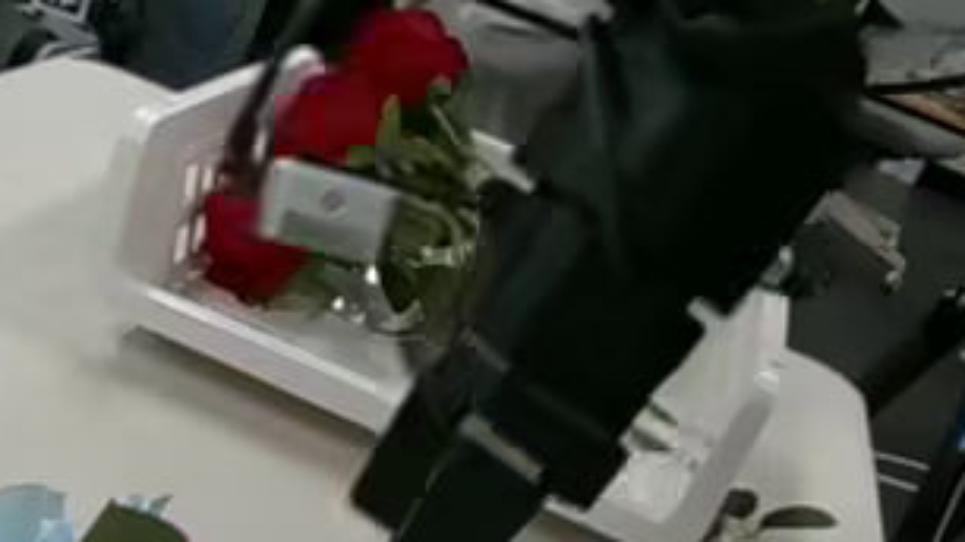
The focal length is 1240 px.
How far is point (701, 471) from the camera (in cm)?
62.2
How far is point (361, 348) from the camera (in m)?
0.75
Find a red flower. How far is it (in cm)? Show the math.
Position in the image: (234, 247)
Endpoints: (202, 210), (280, 288)
Size in the image = sqrt((280 - 202)^2 + (288 - 210)^2) = 110 px
True size: about 6.5 cm
Distance = focal length * true size / size in the image = 1240 * 6.5 / 110 = 73.3 cm
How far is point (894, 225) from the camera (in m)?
4.28
